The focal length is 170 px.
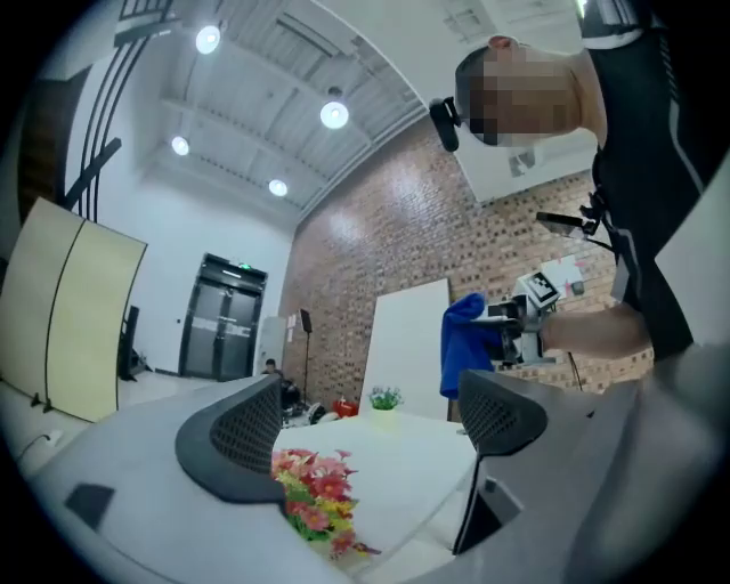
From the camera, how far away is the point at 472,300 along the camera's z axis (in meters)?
0.24

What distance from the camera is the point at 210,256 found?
374.3cm

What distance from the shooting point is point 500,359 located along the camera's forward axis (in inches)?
9.18

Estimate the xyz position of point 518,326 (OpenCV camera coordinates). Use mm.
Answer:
(223, 54, 210)

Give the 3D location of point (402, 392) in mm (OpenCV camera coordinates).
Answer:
(301, 951, 1456)

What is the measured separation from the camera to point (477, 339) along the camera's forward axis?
0.24 meters

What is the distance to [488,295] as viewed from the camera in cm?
132.4

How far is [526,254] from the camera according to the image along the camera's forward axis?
1.16 metres

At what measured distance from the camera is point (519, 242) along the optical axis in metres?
1.21

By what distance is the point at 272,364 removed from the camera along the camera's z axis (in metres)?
2.58

